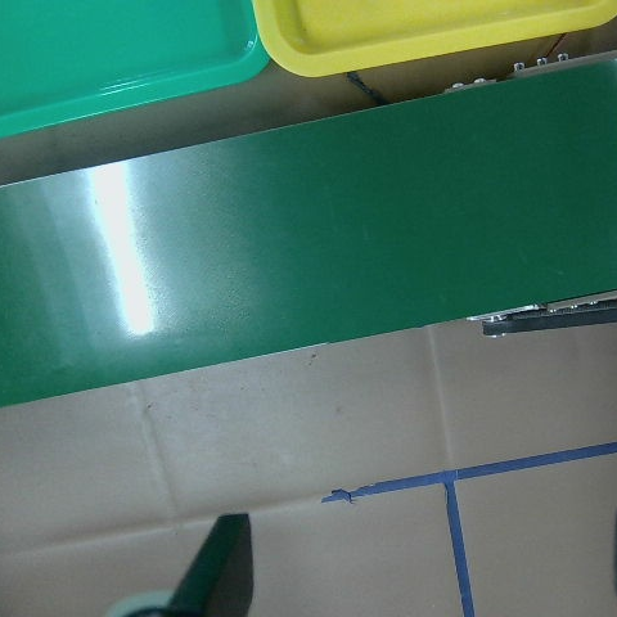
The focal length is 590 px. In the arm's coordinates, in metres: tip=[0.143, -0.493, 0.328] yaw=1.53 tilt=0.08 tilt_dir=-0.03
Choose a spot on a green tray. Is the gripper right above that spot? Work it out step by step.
Green tray: pixel (53, 63)
Spot straight below the gripper: (403, 328)
Offset right in the picture ≈ -0.256 m
Offset up in the picture ≈ 0.192 m
Picture right, in the arm's axes = (cos(yaw), sin(yaw)) = (cos(1.53), sin(1.53)) = (0.041, 0.999)
Picture up, in the arm's axes = (-sin(yaw), cos(yaw)) = (-0.999, 0.041)
Move = offset right * picture right + offset up * picture up = -0.256 * (0.041, 0.999) + 0.192 * (-0.999, 0.041) = (-0.202, -0.248) m
New position = tip + move = (0.143, -0.493) + (-0.202, -0.248) = (-0.059, -0.741) m
Distance to move = sqrt((-0.202)^2 + (-0.248)^2) = 0.320 m
Lined up (within 0.02 m)? 0.320 >= 0.02, so no
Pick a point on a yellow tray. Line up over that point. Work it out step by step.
Yellow tray: pixel (312, 37)
Spot straight below the gripper: (403, 328)
Offset right in the picture ≈ -0.064 m
Offset up in the picture ≈ 0.208 m
Picture right, in the arm's axes = (cos(yaw), sin(yaw)) = (cos(1.53), sin(1.53)) = (0.041, 0.999)
Picture up, in the arm's axes = (-sin(yaw), cos(yaw)) = (-0.999, 0.041)
Move = offset right * picture right + offset up * picture up = -0.064 * (0.041, 0.999) + 0.208 * (-0.999, 0.041) = (-0.210, -0.055) m
New position = tip + move = (0.143, -0.493) + (-0.210, -0.055) = (-0.067, -0.548) m
Distance to move = sqrt((-0.210)^2 + (-0.055)^2) = 0.217 m
Lined up before moving (within 0.02 m)? 0.217 >= 0.02, so no
